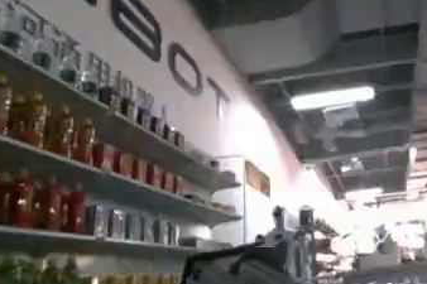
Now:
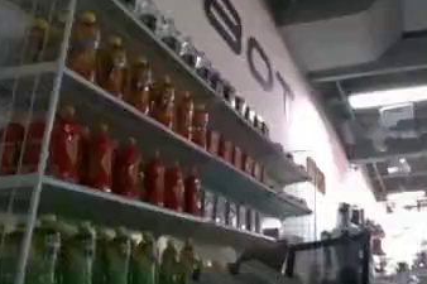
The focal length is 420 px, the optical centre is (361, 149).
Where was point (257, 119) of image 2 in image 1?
[168, 129]
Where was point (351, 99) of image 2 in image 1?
[294, 100]
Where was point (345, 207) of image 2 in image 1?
[279, 211]
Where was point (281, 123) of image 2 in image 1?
[212, 128]
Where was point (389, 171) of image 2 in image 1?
[343, 169]
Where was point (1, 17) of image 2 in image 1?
out of view
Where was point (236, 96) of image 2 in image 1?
[141, 107]
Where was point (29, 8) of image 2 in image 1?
out of view
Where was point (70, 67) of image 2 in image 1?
out of view
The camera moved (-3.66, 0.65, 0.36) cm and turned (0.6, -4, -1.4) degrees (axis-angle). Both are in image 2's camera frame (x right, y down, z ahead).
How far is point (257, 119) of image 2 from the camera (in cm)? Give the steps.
Same point in image 1: (168, 129)
Lens distortion: small
Without the rotation = (168, 129) rotated by (-0.6, 4, 1.4) degrees = (203, 130)
Parallax in x = 203 - 257 = -54 px
Pixels from centre = 203 - 361 = -158 px
Depth = (focal length * move right - pixels from centre * move ahead) / parallax = (420 * (-3.66) - (-158) * 0.36) / (-54) = (-1537.2 - (-56.88)) / (-54) = -1480.32 / (-54) = 27.4 cm
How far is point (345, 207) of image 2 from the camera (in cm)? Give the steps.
Same point in image 1: (279, 211)
Lens distortion: small
Without the rotation = (279, 211) rotated by (-0.6, 4, 1.4) degrees = (307, 213)
Parallax in x = 307 - 345 = -38 px
Pixels from centre = 307 - 361 = -54 px
Depth = (focal length * move right - pixels from centre * move ahead) / parallax = (420 * (-3.66) - (-54) * 0.36) / (-38) = (-1537.2 - (-19.44)) / (-38) = -1517.76 / (-38) = 39.9 cm
